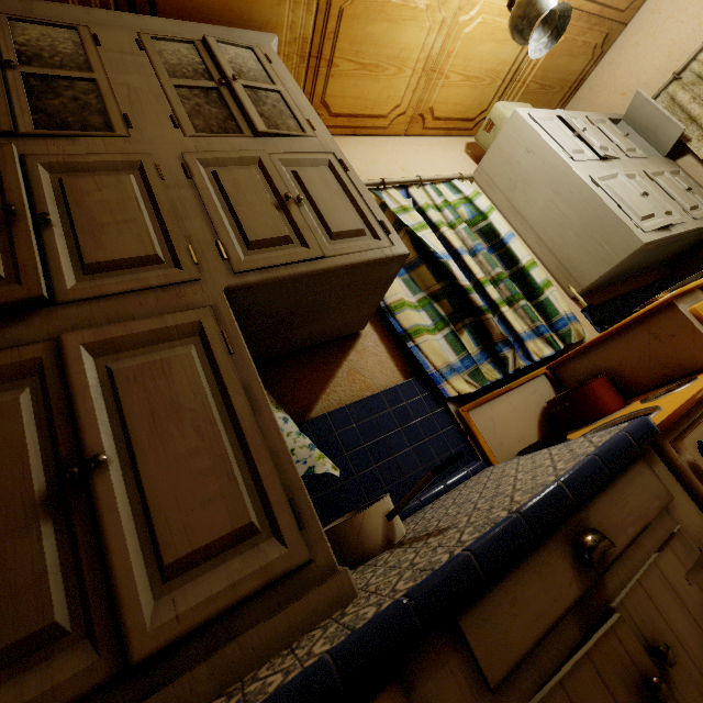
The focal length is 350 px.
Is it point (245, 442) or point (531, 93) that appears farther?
point (531, 93)

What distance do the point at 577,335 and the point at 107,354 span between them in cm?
210

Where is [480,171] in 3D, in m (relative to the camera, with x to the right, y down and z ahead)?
(0.90, -1.26, 2.46)

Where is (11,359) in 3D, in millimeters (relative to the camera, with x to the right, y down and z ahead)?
(-641, 16, 663)

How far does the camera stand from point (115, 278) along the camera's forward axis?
2.67ft

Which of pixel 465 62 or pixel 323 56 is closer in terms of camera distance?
pixel 323 56

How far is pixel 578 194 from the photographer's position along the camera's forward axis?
198cm

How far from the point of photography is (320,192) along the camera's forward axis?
1173 mm

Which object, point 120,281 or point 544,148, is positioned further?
point 544,148

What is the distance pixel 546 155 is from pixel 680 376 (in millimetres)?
1463

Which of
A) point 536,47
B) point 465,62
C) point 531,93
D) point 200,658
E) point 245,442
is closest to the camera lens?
point 200,658

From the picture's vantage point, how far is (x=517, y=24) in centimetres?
157

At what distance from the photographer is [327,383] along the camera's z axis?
1406 millimetres

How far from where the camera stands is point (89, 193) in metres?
0.89

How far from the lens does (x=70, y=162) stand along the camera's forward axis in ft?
3.04

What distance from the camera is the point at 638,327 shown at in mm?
1370

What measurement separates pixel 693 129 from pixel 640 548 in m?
3.06

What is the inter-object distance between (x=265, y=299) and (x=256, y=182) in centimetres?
38

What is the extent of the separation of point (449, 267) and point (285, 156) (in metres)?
0.94

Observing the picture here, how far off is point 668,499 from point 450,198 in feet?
6.22

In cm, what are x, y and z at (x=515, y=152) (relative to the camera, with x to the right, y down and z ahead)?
(103, -126, 221)

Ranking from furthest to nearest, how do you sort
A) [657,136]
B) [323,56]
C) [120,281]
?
[657,136]
[323,56]
[120,281]

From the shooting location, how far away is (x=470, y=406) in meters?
1.48
